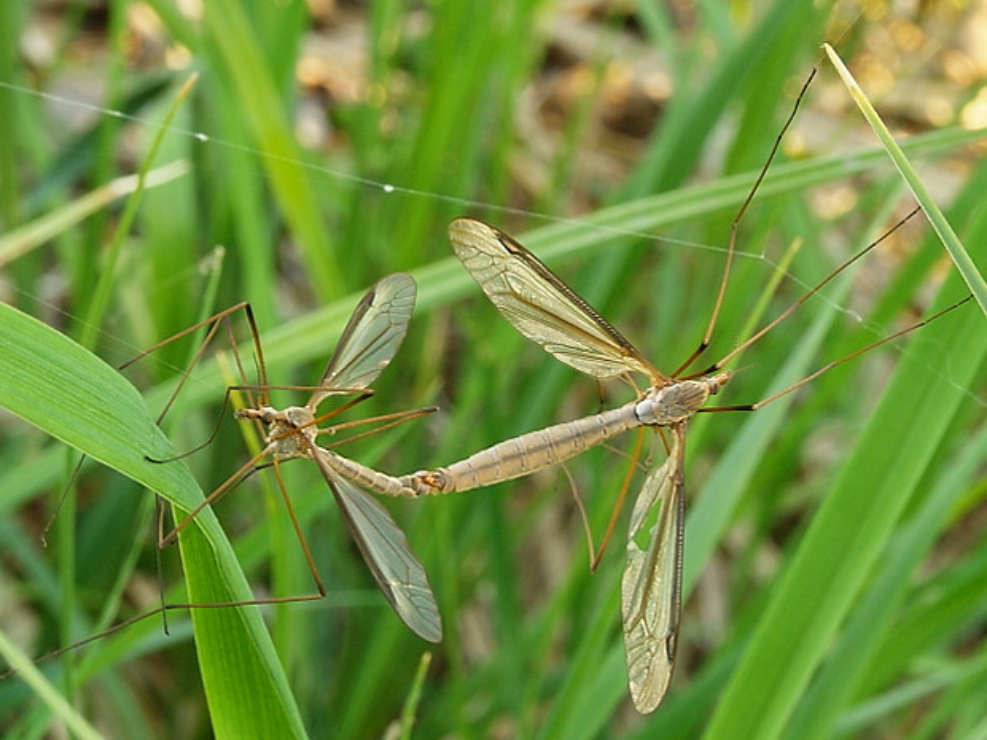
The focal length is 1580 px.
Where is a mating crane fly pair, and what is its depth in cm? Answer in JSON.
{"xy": [518, 454], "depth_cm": 12.0}
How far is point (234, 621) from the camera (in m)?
0.09
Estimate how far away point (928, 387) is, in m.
0.11
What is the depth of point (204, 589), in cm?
9.3
